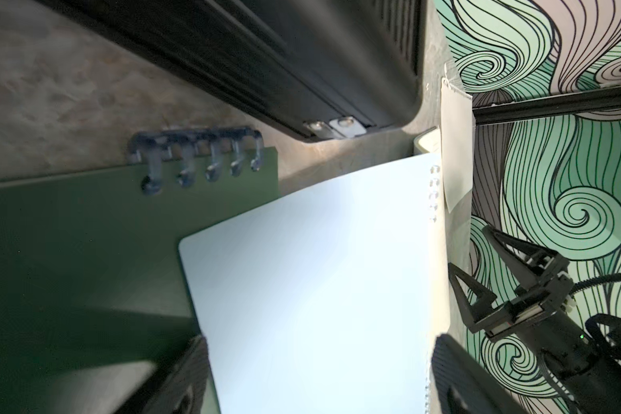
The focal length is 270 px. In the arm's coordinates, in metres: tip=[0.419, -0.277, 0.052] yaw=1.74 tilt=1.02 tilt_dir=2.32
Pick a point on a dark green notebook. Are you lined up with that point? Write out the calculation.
Dark green notebook: at (69, 311)
Spot straight below the gripper: (262, 319)
Error right in the image ≈ -0.061 m
Error up in the image ≈ 0.023 m
Image right, in the arm's axes = (cos(yaw), sin(yaw)) = (cos(1.74), sin(1.74)) = (-0.168, 0.986)
Image up, in the arm's axes = (-sin(yaw), cos(yaw)) = (-0.986, -0.168)
Move = error right · image right + error up · image up = -0.061 · (-0.168, 0.986) + 0.023 · (-0.986, -0.168) = (-0.012, -0.064) m
Goal = tip + move = (0.419, -0.277) + (-0.012, -0.064) = (0.407, -0.341) m
Distance to move = √((-0.012)² + (-0.064)²) = 0.065 m
Lined up (within 0.02 m)? 0.065 ≥ 0.02, so no
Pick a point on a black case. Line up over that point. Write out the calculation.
Black case: at (292, 31)
Spot straight below the gripper: (262, 319)
Error right in the image ≈ -0.032 m (measured in the arm's xy plane; from this camera angle, the point appears right of the landing spot)
Error up in the image ≈ 0.085 m
Image right, in the arm's axes = (cos(yaw), sin(yaw)) = (cos(1.74), sin(1.74)) = (-0.168, 0.986)
Image up, in the arm's axes = (-sin(yaw), cos(yaw)) = (-0.986, -0.168)
Move = error right · image right + error up · image up = -0.032 · (-0.168, 0.986) + 0.085 · (-0.986, -0.168) = (-0.078, -0.046) m
Goal = tip + move = (0.419, -0.277) + (-0.078, -0.046) = (0.341, -0.323) m
Distance to move = √((-0.078)² + (-0.046)²) = 0.091 m
Lined up before moving (within 0.02 m)? 0.091 ≥ 0.02, so no
